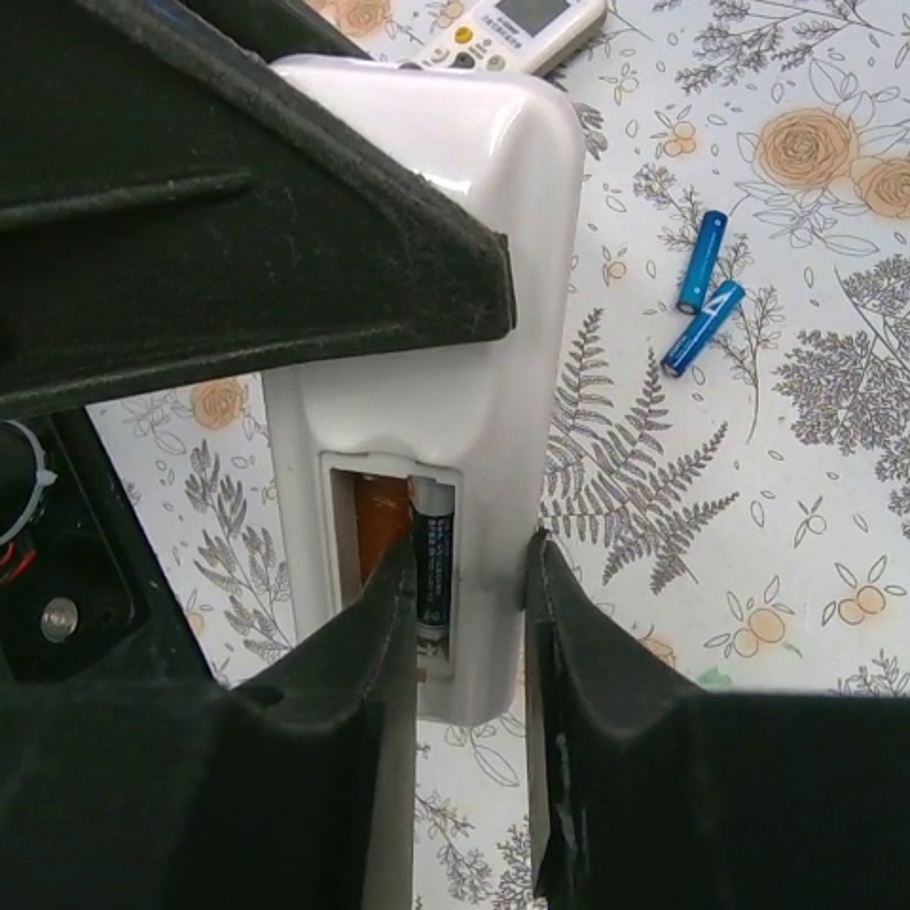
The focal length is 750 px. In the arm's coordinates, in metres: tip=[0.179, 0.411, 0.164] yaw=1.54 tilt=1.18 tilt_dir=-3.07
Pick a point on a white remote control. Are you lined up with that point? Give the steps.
White remote control: at (505, 36)
Going straight down, the gripper lands at: (479, 559)
Gap right in the picture: about -0.020 m (measured parallel to the ground, though from here the point appears right of the landing spot)
Gap up in the picture: about 0.259 m
Picture right, in the arm's axes = (cos(yaw), sin(yaw)) = (cos(1.54), sin(1.54)) = (0.031, 1.000)
Picture up, in the arm's axes = (-sin(yaw), cos(yaw)) = (-1.000, 0.031)
Move = gap right * picture right + gap up * picture up = -0.020 * (0.031, 1.000) + 0.259 * (-1.000, 0.031) = (-0.260, -0.012) m
Goal = tip + move = (0.179, 0.411) + (-0.260, -0.012) = (-0.081, 0.399) m
Distance to move = sqrt((-0.260)^2 + (-0.012)^2) = 0.260 m
Lined up (within 0.02 m)? 0.260 >= 0.02, so no
